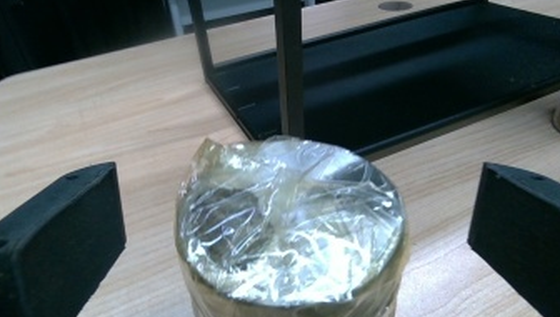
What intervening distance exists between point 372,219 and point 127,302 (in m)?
0.141

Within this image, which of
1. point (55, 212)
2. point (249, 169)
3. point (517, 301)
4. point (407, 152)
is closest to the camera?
point (55, 212)

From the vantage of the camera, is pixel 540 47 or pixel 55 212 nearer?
pixel 55 212

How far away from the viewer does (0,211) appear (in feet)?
0.720

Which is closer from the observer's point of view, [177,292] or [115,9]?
[177,292]

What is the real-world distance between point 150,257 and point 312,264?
0.476 feet

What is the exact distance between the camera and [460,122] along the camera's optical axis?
261mm

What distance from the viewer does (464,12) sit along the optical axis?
41.8 centimetres

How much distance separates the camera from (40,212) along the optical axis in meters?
0.064

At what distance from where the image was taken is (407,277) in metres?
0.174

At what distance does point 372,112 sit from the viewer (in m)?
0.266

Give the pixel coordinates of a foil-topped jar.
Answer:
(292, 239)

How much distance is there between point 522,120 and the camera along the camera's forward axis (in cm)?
26.8

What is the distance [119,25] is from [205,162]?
1.982 metres

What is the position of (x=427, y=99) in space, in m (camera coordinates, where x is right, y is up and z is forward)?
(0.109, 0.044, 0.276)

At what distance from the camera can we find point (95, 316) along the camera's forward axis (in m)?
0.162

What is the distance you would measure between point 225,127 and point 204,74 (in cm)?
8.6

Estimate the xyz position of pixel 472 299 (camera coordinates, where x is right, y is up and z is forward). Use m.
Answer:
(0.085, -0.062, 0.165)
